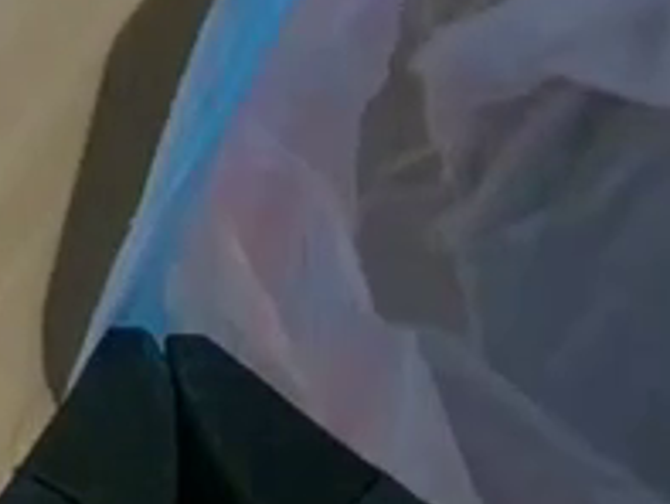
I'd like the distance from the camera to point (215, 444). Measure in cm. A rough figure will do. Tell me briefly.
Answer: 8 cm, roughly.
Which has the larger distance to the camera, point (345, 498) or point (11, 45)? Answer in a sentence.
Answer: Point (11, 45) lies farther out.
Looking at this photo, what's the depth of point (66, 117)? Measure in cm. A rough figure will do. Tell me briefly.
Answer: Around 29 cm.
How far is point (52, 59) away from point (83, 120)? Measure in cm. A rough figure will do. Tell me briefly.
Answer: Estimated: 2 cm.
